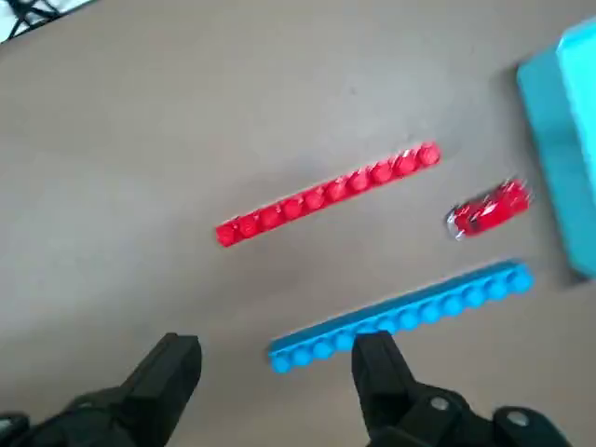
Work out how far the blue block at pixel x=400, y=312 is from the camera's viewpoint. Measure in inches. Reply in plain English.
In this image, the depth of the blue block at pixel x=400, y=312 is roughly 19.8 inches.
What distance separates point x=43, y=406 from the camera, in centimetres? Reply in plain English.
In this image, the depth of point x=43, y=406 is roughly 60.0 centimetres.
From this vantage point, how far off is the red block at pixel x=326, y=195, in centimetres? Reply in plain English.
The range from the camera to the red block at pixel x=326, y=195 is 47.1 centimetres.
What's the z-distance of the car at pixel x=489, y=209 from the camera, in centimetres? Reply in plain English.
The car at pixel x=489, y=209 sits 47.7 centimetres from the camera.
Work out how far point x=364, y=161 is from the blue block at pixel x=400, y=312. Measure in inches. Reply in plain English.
The Euclidean distance from point x=364, y=161 to the blue block at pixel x=400, y=312 measures 8.6 inches.
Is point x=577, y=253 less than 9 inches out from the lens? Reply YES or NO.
NO
